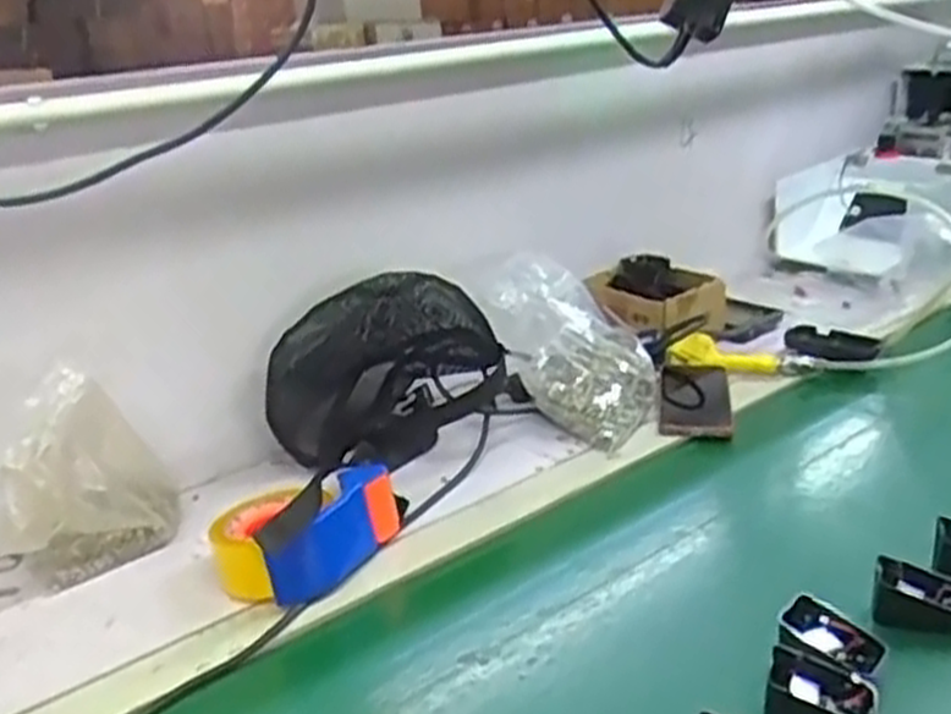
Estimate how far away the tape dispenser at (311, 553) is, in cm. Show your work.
Endpoints: (216, 570), (403, 507)
Physical size ≈ 16.8 cm
Size in pixels = √((403 - 216)² + (570 - 507)²) = 197 px
Focal length ≈ 970 px
Distance from the camera = focal length × physical size / size in pixels = 970 × 16.8 / 197 = 82.7 cm
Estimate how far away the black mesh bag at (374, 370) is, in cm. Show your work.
Endpoints: (266, 380), (503, 380)
Physical size ≈ 24.9 cm
Size in pixels = 503 - 266 = 237 px
Distance from the camera = focal length × physical size / size in pixels = 970 × 24.9 / 237 = 101.9 cm
